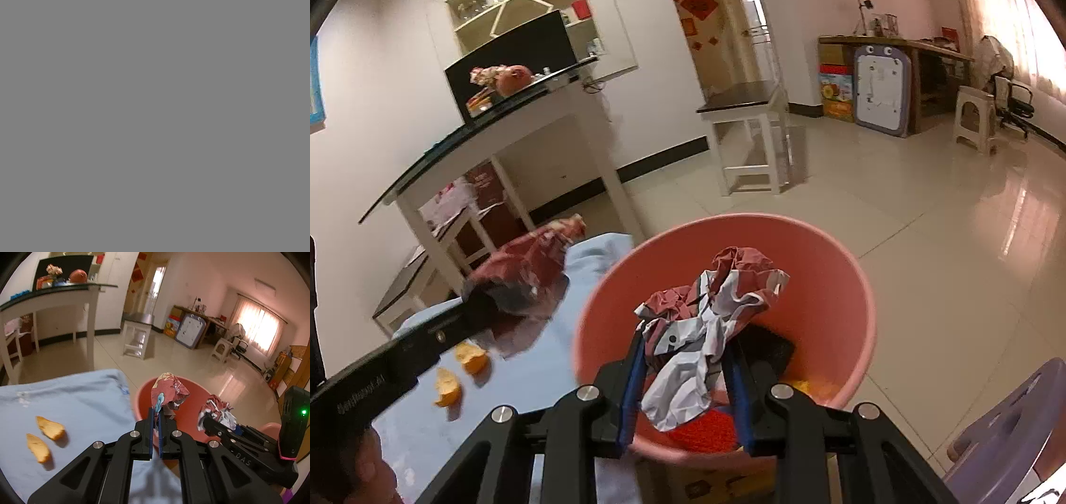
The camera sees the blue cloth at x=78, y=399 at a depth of 0.7 feet.
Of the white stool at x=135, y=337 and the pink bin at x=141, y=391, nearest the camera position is the pink bin.
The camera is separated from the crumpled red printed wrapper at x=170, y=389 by 0.4 feet.
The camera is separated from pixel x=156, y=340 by 7.1 feet.
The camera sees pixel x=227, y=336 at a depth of 11.2 feet.
